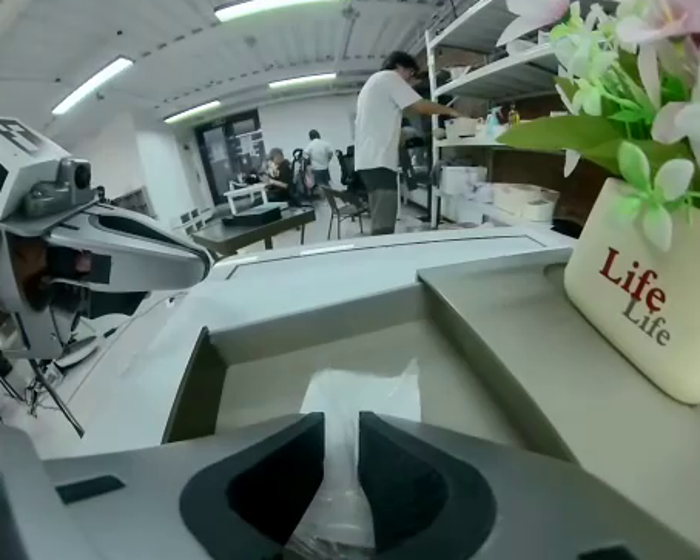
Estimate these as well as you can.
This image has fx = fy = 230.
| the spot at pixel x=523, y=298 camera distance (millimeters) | 126 |
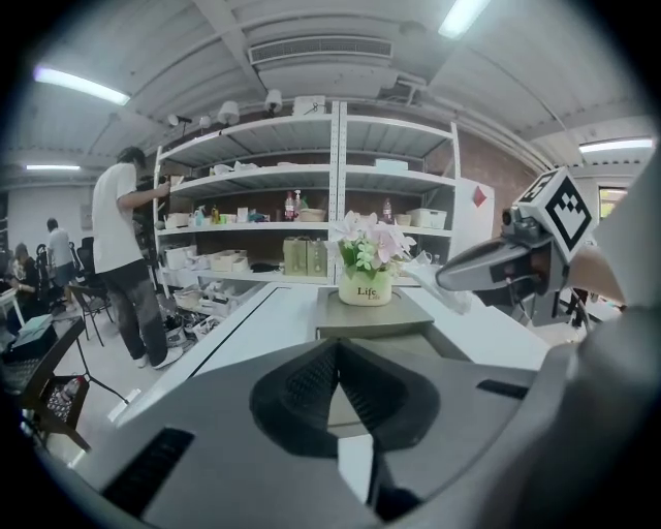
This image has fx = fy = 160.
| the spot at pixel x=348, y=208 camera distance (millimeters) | 1679 |
